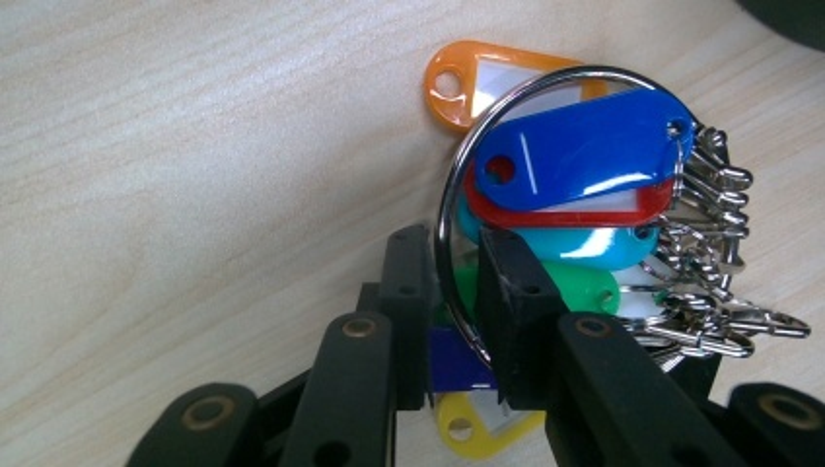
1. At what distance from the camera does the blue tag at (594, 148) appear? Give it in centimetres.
8.3 cm.
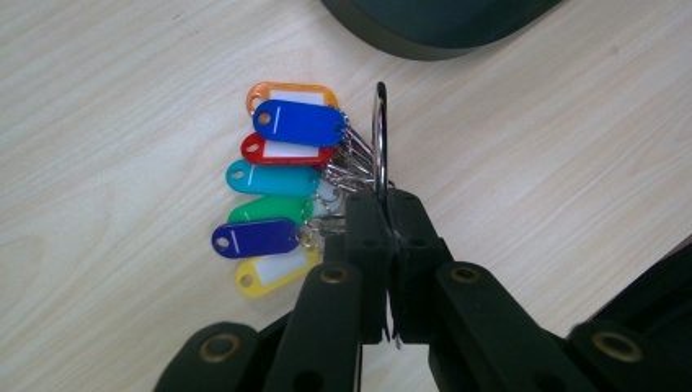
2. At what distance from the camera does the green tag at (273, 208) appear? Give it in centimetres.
18.6 cm.
